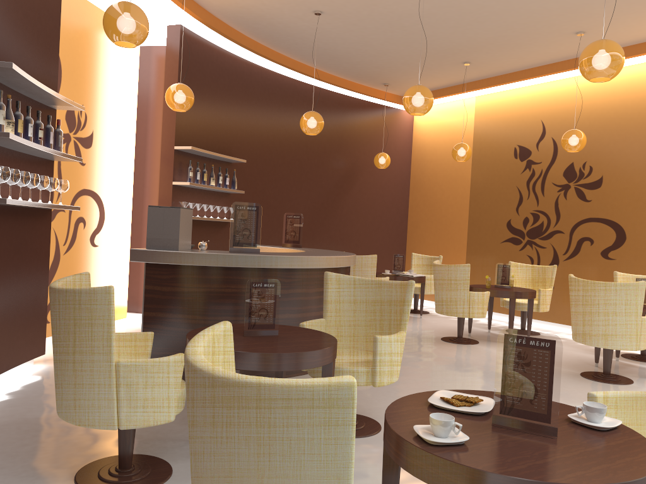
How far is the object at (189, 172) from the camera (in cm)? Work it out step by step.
Opposite edges: (191, 160), (189, 182)
Physical size ~ 28.3 cm
Size in pixels = sqrt((191 - 189)**2 + (182 - 160)**2) = 22 px
Focal length ~ 560 px
Depth = focal length * physical size / size in pixels = 560 * 28.3 / 22 = 720.4 cm
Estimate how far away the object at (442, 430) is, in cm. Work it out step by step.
Opposite edges: (413, 428), (461, 428)
Physical size ~ 15.3 cm
Size in pixels = 461 - 413 = 48 px
Depth = focal length * physical size / size in pixels = 560 * 15.3 / 48 = 178.5 cm
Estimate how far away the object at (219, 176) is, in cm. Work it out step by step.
Opposite edges: (220, 167), (220, 187)
Physical size ~ 28.2 cm
Size in pixels = 187 - 167 = 20 px
Depth = focal length * physical size / size in pixels = 560 * 28.2 / 20 = 789.6 cm
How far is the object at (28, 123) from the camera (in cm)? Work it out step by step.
Opposite edges: (29, 105), (27, 140)
Physical size ~ 25.8 cm
Size in pixels = sqrt((29 - 27)**2 + (140 - 105)**2) = 35 px
Depth = focal length * physical size / size in pixels = 560 * 25.8 / 35 = 412.8 cm
